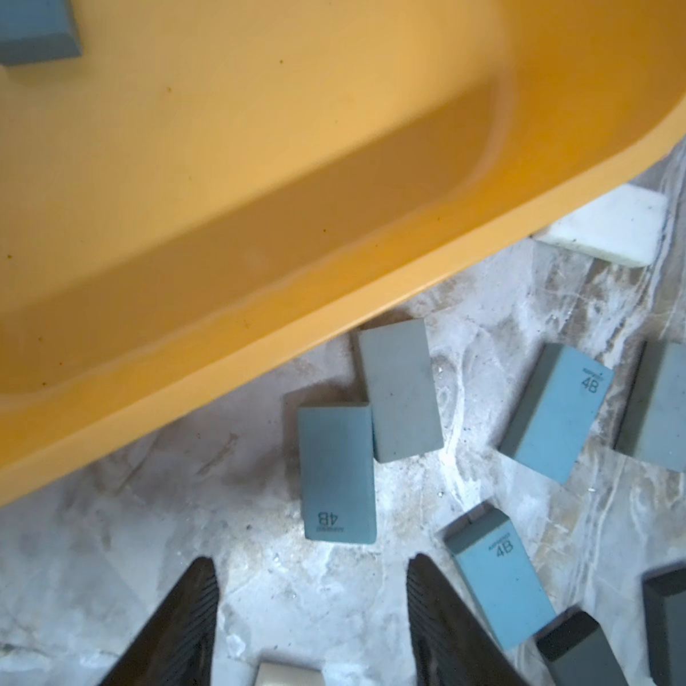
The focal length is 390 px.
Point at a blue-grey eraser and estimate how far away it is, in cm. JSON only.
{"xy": [569, 382], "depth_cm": 14.0}
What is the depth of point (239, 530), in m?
0.137
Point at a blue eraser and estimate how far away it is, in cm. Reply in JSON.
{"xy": [486, 546], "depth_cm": 14.0}
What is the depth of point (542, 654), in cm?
15.3
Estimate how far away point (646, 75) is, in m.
0.089
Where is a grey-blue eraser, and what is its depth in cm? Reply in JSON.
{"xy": [394, 349], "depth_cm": 13.2}
